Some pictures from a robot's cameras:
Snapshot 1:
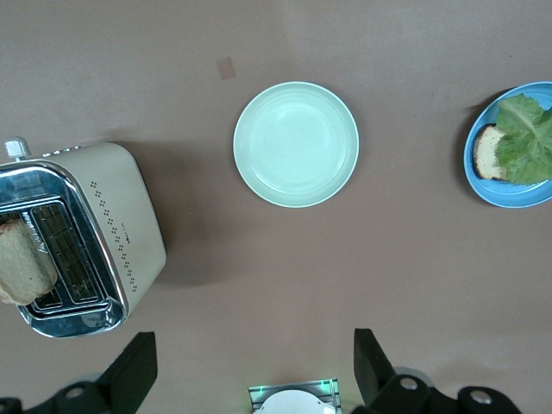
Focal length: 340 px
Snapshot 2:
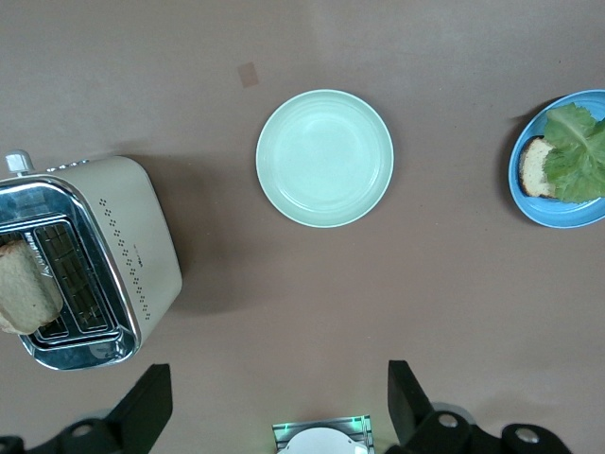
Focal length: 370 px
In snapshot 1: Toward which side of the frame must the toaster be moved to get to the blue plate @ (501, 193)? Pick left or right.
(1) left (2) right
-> (2) right
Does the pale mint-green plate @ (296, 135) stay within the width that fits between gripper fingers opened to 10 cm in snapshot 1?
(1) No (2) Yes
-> (1) No
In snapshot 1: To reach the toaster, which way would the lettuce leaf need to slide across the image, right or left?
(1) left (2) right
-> (1) left
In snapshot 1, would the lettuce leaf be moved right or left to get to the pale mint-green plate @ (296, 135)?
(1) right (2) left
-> (2) left
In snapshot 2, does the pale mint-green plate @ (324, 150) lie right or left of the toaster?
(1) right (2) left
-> (1) right
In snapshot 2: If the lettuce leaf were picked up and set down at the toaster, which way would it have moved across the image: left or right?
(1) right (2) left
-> (2) left
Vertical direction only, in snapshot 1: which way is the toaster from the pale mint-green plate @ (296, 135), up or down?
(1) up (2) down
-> (2) down
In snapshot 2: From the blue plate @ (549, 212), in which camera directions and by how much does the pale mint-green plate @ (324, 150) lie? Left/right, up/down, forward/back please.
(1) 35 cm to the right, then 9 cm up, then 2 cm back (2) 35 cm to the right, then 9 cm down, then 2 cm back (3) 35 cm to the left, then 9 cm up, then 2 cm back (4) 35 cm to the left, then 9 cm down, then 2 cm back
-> (3) 35 cm to the left, then 9 cm up, then 2 cm back
